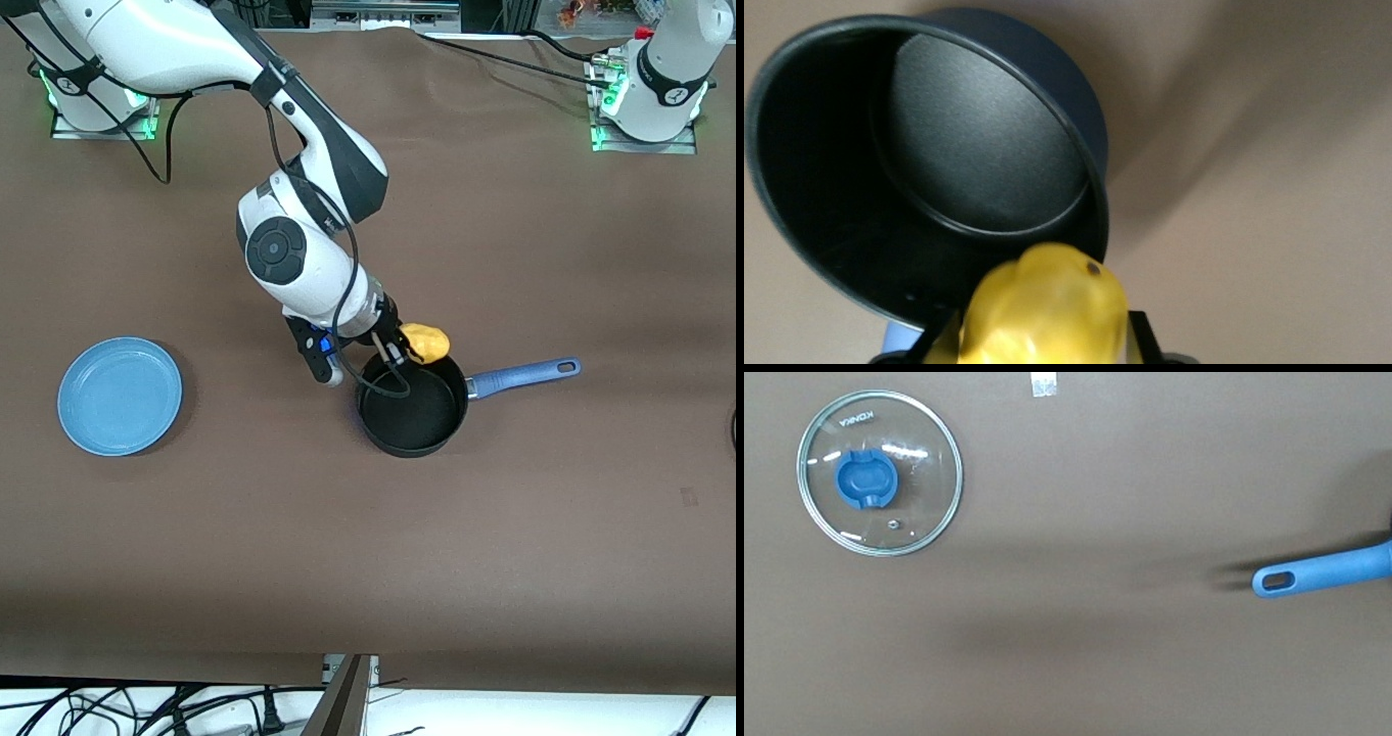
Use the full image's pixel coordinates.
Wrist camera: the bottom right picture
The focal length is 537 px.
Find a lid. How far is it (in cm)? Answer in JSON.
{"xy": [881, 472], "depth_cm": 50.3}
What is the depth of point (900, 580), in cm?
57.8
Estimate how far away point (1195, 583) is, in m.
0.566
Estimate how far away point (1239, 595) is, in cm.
56.7
